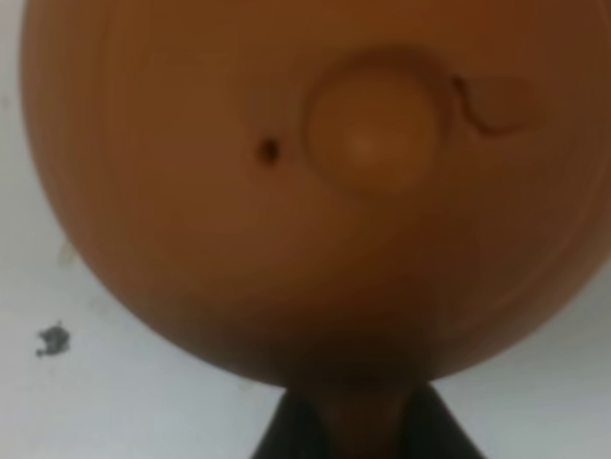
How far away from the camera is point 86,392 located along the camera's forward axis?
17.1cm

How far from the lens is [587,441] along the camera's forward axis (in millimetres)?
162

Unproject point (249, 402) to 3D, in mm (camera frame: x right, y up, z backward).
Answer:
(-12, -36, -168)

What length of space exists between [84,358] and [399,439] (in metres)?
0.089

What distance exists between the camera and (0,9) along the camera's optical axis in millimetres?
168

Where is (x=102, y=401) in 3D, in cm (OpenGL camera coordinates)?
(-4.3, -3.6, -17.1)

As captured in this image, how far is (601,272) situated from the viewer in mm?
160

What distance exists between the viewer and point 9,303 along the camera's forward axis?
0.171m

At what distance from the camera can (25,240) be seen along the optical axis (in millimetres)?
170

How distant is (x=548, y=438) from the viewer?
163 mm

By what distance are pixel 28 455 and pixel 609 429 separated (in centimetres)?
12.1

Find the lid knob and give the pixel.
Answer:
(373,138)

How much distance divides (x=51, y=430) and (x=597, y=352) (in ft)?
0.376

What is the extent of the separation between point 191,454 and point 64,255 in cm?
5.0

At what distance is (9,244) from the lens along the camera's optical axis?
0.559ft
